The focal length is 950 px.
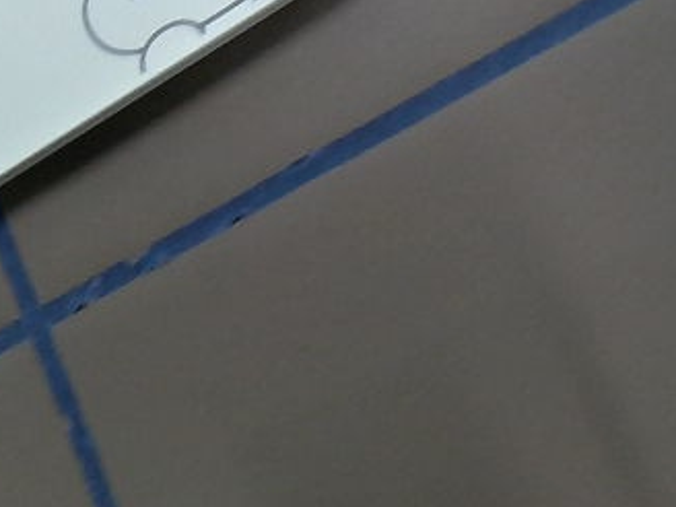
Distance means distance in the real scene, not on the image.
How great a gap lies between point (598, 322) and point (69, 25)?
0.249 metres

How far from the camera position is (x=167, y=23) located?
39.6 centimetres

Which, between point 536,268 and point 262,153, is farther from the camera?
point 262,153

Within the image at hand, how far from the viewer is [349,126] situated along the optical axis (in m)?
0.373

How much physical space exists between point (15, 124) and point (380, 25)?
0.161m

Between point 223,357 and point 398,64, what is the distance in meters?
0.132

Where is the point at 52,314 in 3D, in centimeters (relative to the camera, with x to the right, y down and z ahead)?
(-12.0, 2.5, 39.2)

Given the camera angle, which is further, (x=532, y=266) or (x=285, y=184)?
(x=285, y=184)

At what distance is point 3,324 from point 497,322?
0.674ft

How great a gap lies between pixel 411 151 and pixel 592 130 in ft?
0.214

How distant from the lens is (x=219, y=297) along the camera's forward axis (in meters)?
0.376

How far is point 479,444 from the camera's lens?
345 mm

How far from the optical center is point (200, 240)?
1.249 feet

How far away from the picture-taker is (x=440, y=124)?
0.365 meters

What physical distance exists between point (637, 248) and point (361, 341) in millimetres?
103

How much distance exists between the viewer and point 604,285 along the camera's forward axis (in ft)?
1.126

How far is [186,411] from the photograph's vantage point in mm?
372

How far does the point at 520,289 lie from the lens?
0.350 meters

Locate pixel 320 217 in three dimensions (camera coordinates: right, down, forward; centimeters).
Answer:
(-0.7, -1.4, 37.1)

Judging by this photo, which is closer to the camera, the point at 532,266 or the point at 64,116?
the point at 532,266

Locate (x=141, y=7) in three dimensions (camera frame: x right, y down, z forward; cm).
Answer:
(-8.3, -10.3, 40.0)

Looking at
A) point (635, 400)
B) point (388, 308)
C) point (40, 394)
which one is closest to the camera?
point (635, 400)

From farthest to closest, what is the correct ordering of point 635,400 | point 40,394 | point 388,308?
point 40,394 → point 388,308 → point 635,400
